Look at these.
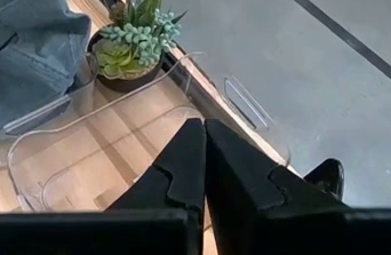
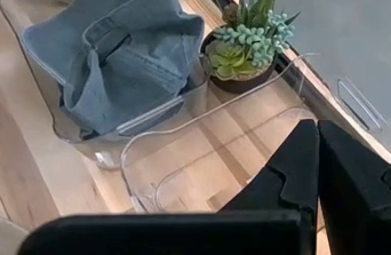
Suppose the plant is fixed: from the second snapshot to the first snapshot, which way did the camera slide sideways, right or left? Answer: right
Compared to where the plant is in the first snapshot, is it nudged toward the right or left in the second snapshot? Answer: right
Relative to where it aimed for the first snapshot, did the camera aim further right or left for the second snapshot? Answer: left
